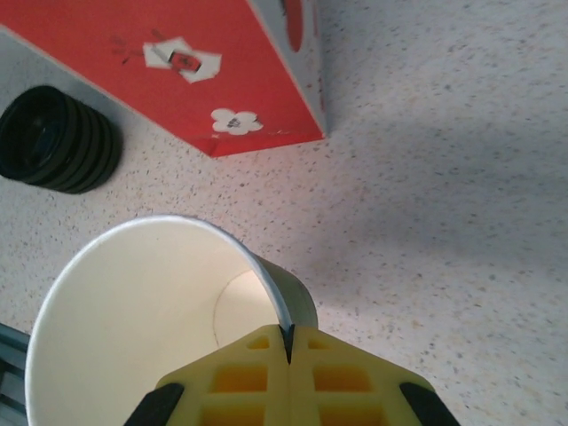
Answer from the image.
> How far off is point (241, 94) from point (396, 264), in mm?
160
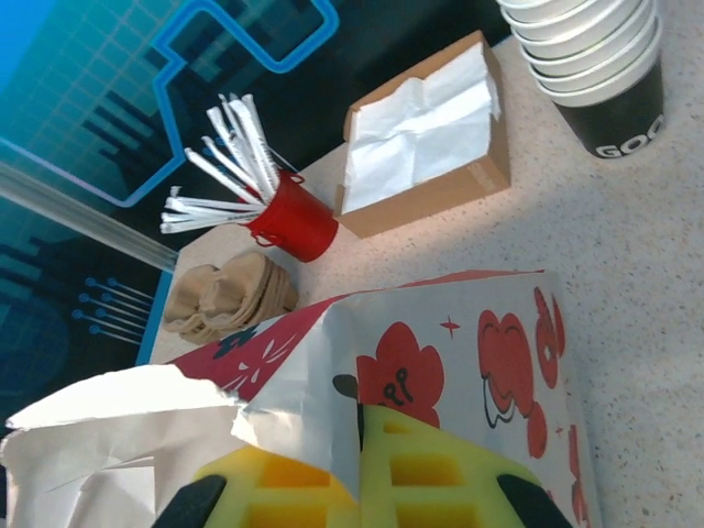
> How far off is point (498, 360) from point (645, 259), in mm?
253
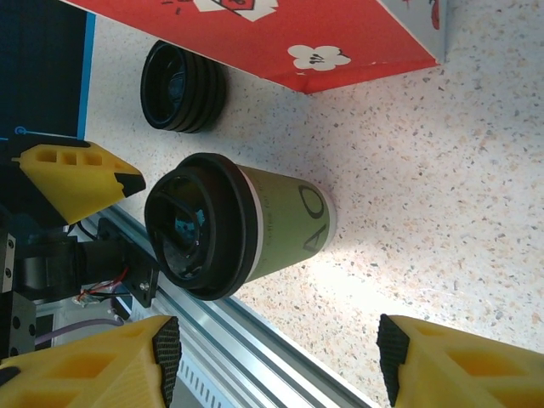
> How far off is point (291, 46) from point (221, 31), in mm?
40
